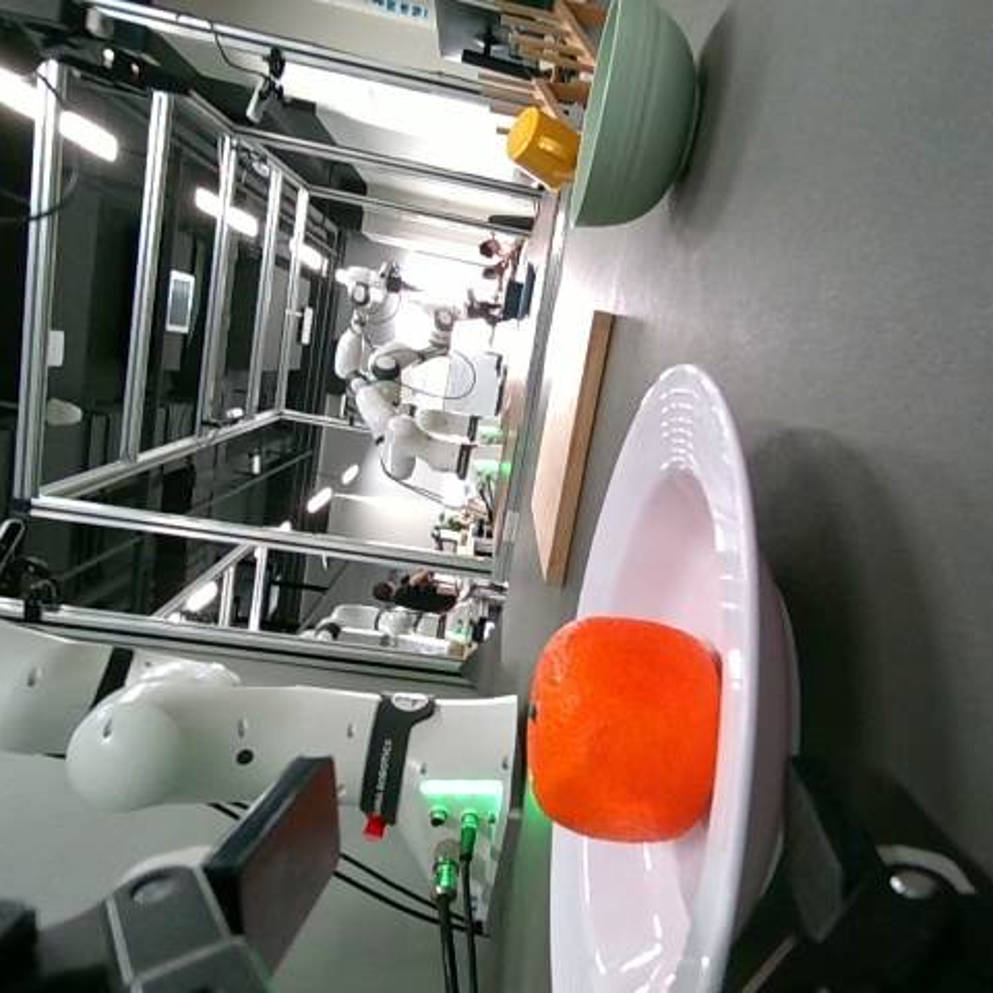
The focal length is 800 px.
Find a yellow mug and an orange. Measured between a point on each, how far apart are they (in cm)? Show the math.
Yellow mug: at (540, 143), depth ≈ 89.5 cm
Orange: at (623, 698), depth ≈ 22.8 cm
Offset in the image plane ≈ 46.2 cm
Depth offset = 89.5 - 22.8 = 66.7 cm
Distance = √(offset in the image plane² + depth offset²) = √(46.2² + 66.7²) = 81.1 cm
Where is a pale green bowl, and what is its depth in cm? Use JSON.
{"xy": [646, 94], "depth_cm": 41.7}
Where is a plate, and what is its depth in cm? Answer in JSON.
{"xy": [646, 915], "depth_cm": 25.1}
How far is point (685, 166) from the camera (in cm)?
45.8
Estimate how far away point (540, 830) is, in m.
0.61
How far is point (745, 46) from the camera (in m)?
0.37
